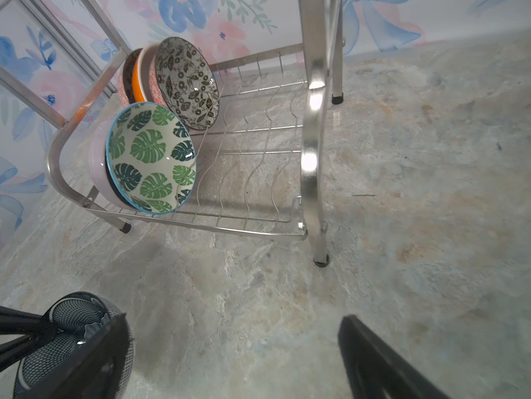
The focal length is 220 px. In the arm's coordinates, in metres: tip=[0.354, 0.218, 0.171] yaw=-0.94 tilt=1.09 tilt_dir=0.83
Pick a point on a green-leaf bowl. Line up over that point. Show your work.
Green-leaf bowl: pixel (150, 154)
Spot straight below the gripper: (290, 343)
Offset right in the picture ≈ -0.146 m
Offset up in the picture ≈ 0.210 m
Picture right, in the arm's axes = (cos(yaw), sin(yaw)) = (cos(-0.94), sin(-0.94)) = (0.590, -0.808)
Picture up, in the arm's axes = (-sin(yaw), cos(yaw)) = (0.808, 0.590)
Move = offset right × picture right + offset up × picture up = -0.146 × (0.590, -0.808) + 0.210 × (0.808, 0.590) = (0.084, 0.242) m
Goal = tip + move = (0.354, 0.218) + (0.084, 0.242) = (0.438, 0.460) m
Distance to move = √(0.084² + 0.242²) = 0.256 m
Lined up already (within 0.02 m)? 0.256 ≥ 0.02, so no
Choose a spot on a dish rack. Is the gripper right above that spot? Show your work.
Dish rack: pixel (248, 151)
Spot straight below the gripper: (290, 343)
Offset right in the picture ≈ -0.030 m
Offset up in the picture ≈ 0.246 m
Picture right, in the arm's axes = (cos(yaw), sin(yaw)) = (cos(-0.94), sin(-0.94)) = (0.590, -0.808)
Picture up, in the arm's axes = (-sin(yaw), cos(yaw)) = (0.808, 0.590)
Move = offset right × picture right + offset up × picture up = -0.030 × (0.590, -0.808) + 0.246 × (0.808, 0.590) = (0.181, 0.169) m
Goal = tip + move = (0.354, 0.218) + (0.181, 0.169) = (0.535, 0.387) m
Distance to move = √(0.181² + 0.169²) = 0.248 m
Lined up (within 0.02 m)? 0.248 ≥ 0.02, so no
